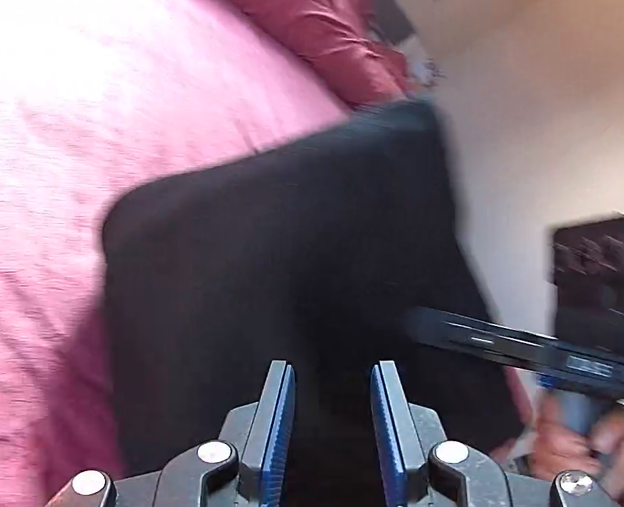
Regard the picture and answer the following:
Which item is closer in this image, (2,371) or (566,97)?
(2,371)

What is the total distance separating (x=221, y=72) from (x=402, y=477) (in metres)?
0.724

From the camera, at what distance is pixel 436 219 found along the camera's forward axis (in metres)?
0.185

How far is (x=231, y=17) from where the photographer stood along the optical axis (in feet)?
2.935

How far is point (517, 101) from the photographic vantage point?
218.4 centimetres

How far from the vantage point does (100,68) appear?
41.2 cm

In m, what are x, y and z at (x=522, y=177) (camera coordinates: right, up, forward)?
(1.146, 0.423, 2.063)

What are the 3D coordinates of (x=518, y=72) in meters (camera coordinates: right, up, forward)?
(1.280, 1.147, 2.223)

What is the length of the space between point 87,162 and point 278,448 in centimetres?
34.2

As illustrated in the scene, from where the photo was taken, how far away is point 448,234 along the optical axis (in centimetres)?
18.7

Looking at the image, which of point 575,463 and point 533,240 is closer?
point 575,463

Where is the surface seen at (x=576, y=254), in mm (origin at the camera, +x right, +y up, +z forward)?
(139, 0, 189)

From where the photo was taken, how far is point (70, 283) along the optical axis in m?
0.273

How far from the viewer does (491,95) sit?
2.307m

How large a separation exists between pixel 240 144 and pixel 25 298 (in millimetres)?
415

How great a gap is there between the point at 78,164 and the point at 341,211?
0.277 metres

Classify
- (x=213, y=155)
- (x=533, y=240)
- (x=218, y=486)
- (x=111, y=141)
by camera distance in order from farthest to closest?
1. (x=533, y=240)
2. (x=213, y=155)
3. (x=111, y=141)
4. (x=218, y=486)

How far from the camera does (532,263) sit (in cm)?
191.8

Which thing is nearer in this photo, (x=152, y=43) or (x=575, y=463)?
(x=575, y=463)

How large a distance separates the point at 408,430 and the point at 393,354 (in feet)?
0.278

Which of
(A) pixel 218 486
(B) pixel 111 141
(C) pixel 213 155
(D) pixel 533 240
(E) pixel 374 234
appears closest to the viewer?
(A) pixel 218 486

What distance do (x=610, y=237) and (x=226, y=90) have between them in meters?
0.616

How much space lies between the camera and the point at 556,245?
196mm
